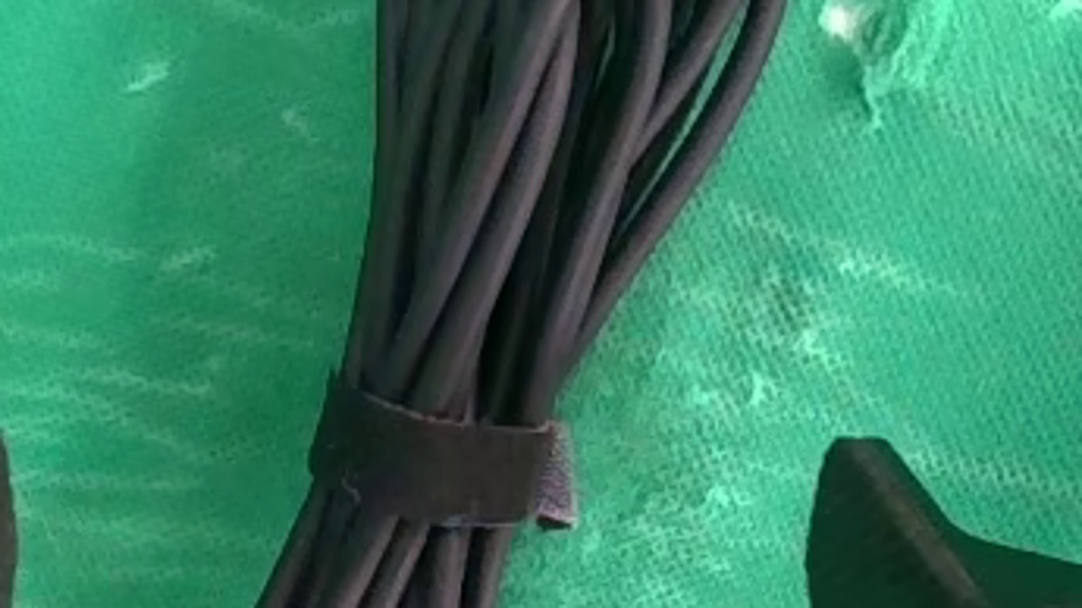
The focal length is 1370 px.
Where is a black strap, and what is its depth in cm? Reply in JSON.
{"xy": [450, 474], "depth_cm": 15.1}
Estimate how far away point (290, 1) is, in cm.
16.7
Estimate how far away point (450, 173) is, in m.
0.150
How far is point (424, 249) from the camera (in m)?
0.152
